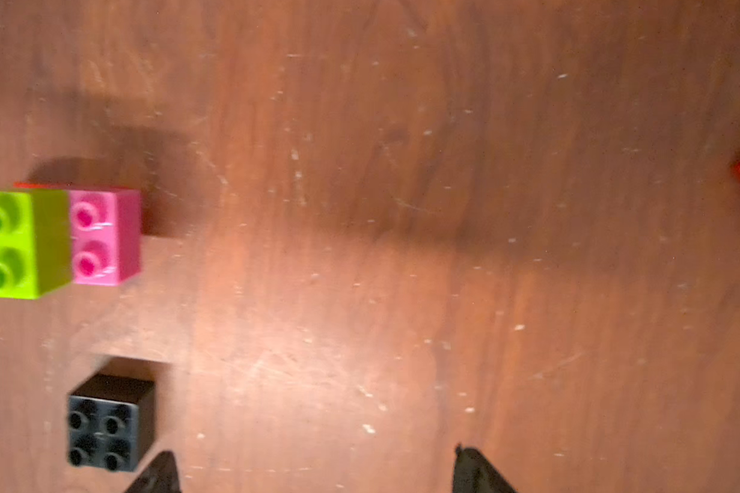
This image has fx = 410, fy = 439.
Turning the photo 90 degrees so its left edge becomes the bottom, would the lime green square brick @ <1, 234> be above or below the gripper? below
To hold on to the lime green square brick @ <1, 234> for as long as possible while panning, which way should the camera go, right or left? left
